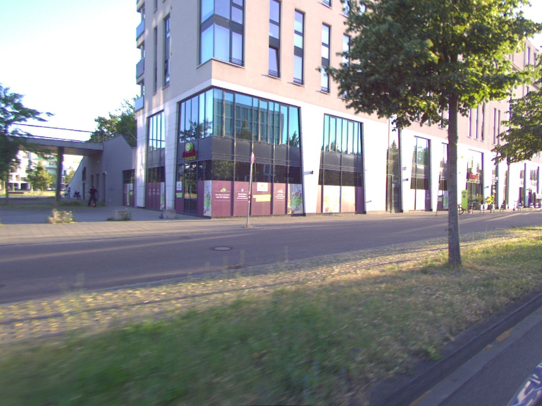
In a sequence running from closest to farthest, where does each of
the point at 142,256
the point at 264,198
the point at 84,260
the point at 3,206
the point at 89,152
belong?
the point at 84,260
the point at 142,256
the point at 264,198
the point at 3,206
the point at 89,152

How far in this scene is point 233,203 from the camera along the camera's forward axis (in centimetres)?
1868

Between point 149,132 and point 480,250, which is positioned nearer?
point 480,250

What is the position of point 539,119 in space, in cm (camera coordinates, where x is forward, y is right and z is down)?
(1276, 1040, -310)

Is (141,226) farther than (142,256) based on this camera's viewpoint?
Yes

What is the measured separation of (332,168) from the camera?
77.4 ft

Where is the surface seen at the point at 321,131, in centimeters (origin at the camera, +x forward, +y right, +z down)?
(2254, 341, -464)

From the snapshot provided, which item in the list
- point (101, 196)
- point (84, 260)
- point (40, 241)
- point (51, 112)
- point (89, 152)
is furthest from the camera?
point (89, 152)

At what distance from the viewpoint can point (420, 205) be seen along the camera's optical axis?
31496 millimetres

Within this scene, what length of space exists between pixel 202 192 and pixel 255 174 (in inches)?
125

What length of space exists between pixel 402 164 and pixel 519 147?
16.9 m

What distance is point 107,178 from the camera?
34.9 metres

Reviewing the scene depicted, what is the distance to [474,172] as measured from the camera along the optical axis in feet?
127

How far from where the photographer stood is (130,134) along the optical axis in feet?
98.4

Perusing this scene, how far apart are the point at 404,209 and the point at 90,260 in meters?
27.0

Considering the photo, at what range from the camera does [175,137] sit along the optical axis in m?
21.3

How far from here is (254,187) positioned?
64.2 ft

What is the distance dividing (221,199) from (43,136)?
25.5 metres

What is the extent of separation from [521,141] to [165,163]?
19218 mm

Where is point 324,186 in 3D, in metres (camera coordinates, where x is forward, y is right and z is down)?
(23.17, 3.72, -1.07)

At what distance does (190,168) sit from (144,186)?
26.6 feet

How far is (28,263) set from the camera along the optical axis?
24.2 ft
